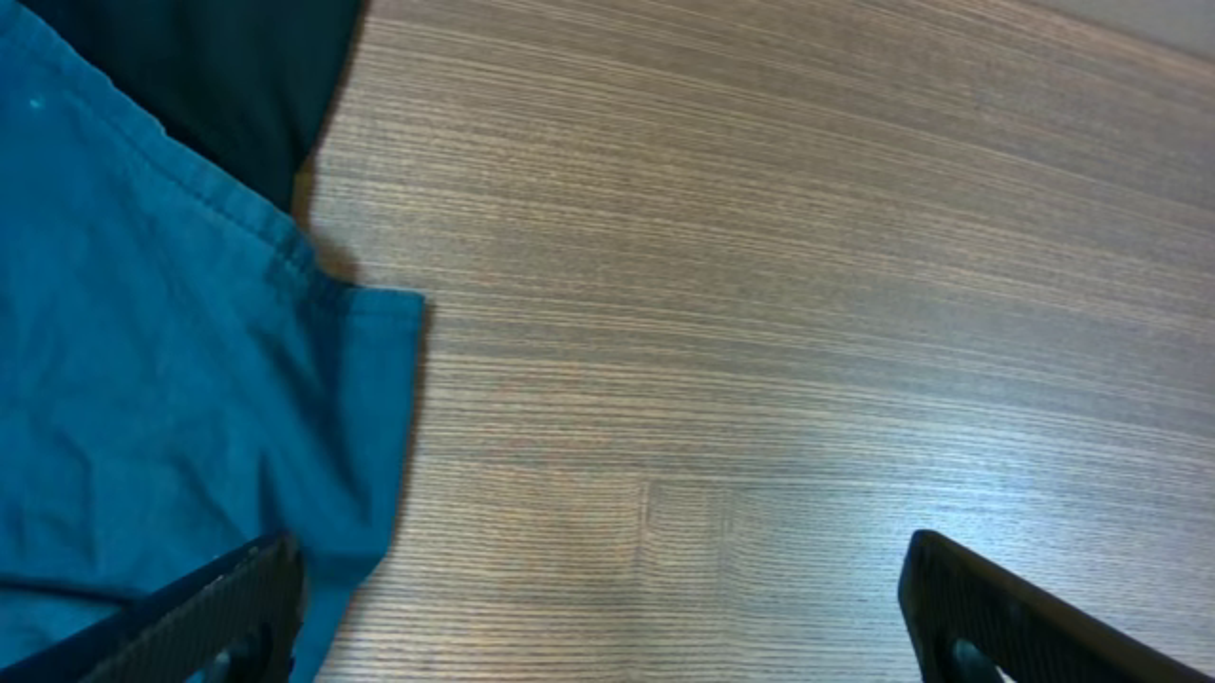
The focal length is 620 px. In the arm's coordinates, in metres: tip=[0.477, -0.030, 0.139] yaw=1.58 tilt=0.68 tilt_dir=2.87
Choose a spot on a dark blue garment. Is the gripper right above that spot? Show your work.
Dark blue garment: pixel (154, 380)
Spot straight below the gripper: (518, 500)
Offset right in the picture ≈ -0.127 m
Offset up in the picture ≈ 0.040 m
Picture right, in the arm's axes = (cos(yaw), sin(yaw)) = (cos(1.58), sin(1.58)) = (-0.009, 1.000)
Picture up, in the arm's axes = (-sin(yaw), cos(yaw)) = (-1.000, -0.009)
Move = offset right × picture right + offset up × picture up = -0.127 × (-0.009, 1.000) + 0.040 × (-1.000, -0.009) = (-0.039, -0.127) m
New position = tip + move = (0.477, -0.030) + (-0.039, -0.127) = (0.438, -0.157) m
Length of the move = √((-0.039)² + (-0.127)²) = 0.133 m
Lined up (within 0.02 m)? 0.133 ≥ 0.02, so no
